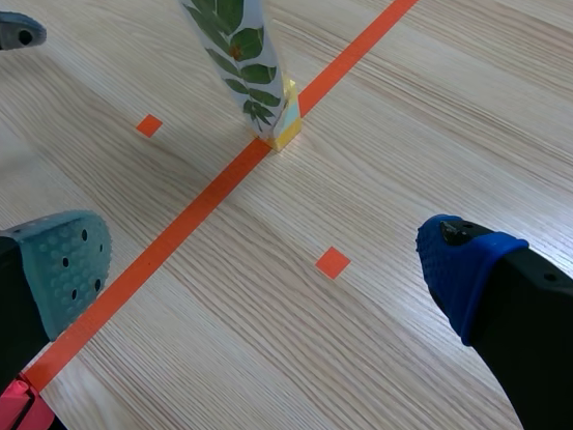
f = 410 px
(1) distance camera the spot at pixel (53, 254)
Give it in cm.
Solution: 9.4
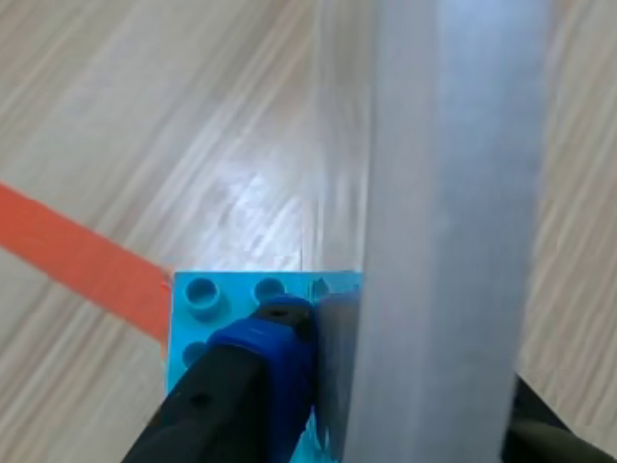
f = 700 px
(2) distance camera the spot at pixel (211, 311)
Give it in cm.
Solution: 16.0
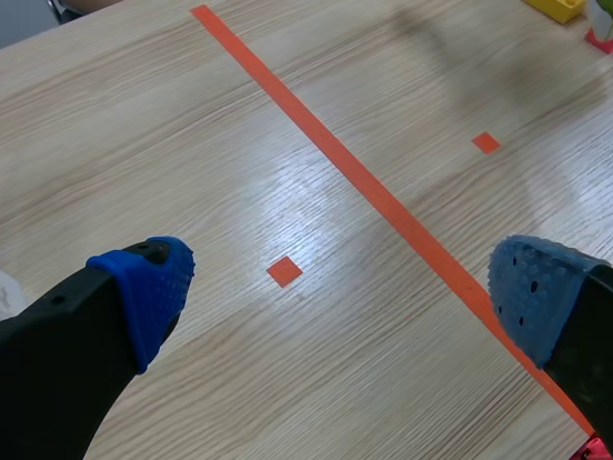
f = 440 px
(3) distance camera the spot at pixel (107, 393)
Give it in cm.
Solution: 8.8
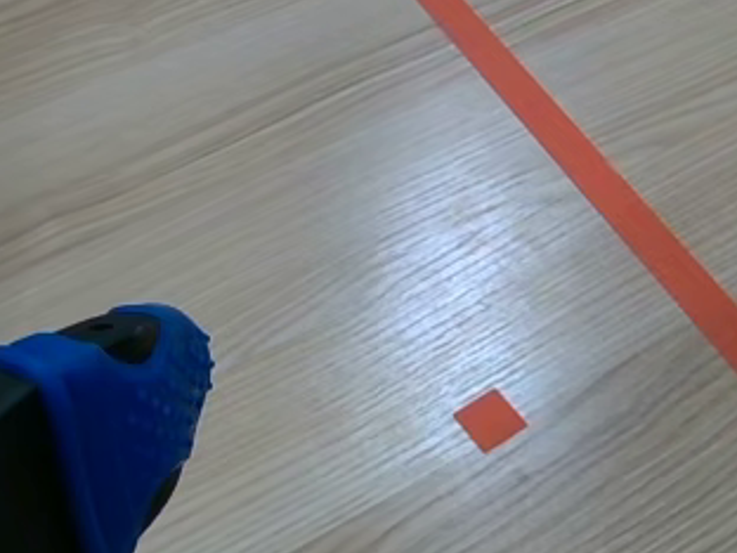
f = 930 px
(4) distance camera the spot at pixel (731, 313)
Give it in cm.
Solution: 35.3
